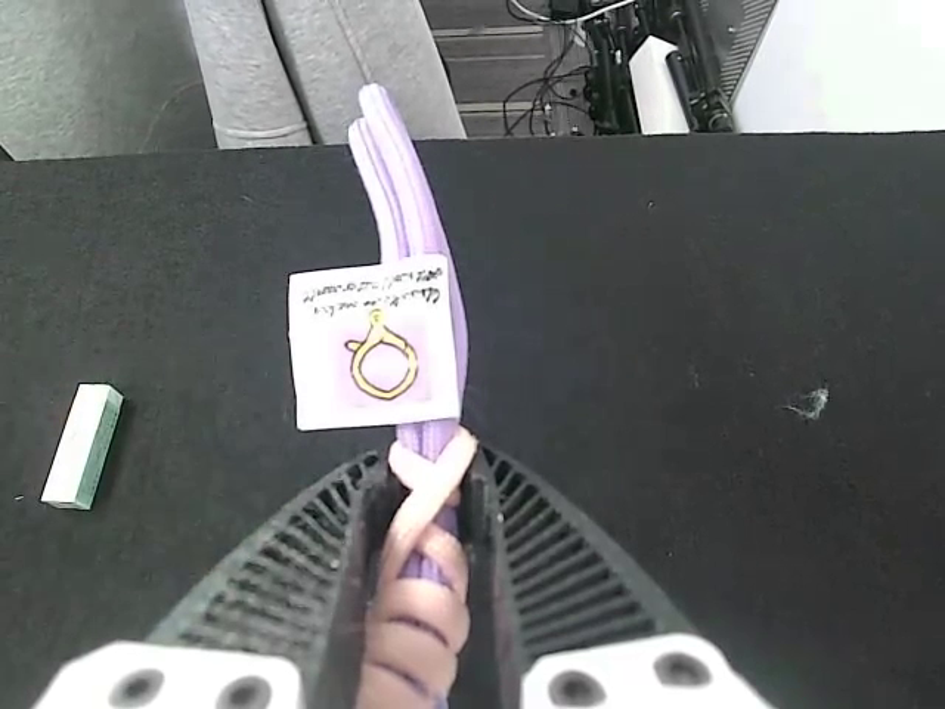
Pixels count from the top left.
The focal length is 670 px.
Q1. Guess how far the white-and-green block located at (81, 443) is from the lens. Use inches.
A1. 13.1 inches

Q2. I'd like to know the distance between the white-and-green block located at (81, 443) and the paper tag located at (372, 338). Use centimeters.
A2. 27.0 centimeters

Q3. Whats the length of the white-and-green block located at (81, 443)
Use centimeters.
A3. 6.3 centimeters

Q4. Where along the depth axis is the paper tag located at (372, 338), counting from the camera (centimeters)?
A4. 13.1 centimeters

